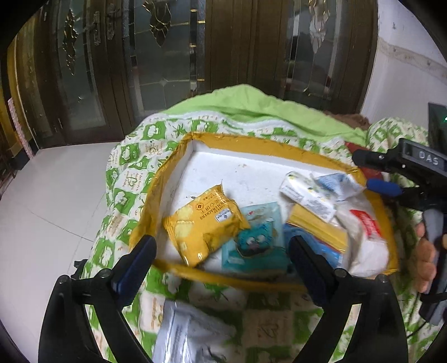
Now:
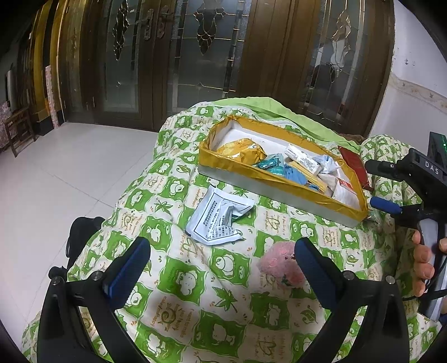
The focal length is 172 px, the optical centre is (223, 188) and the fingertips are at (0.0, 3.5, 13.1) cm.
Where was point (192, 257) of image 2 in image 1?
out of view
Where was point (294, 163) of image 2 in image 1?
[299, 209]
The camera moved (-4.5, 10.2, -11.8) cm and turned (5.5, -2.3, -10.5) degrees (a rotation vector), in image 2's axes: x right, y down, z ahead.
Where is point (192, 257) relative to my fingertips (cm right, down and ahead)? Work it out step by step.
In image 1: out of view, so can't triangulate
Depth by eye: about 16.1 cm
Right of the camera: about -3.1 cm
Down from the camera: about 6.9 cm
Offset = (right, down, depth) - fingertips = (-3.1, 6.9, 16.1) - (0.0, 3.5, 13.1) = (-3.1, 3.4, 3.0) cm
Between the fingers? no
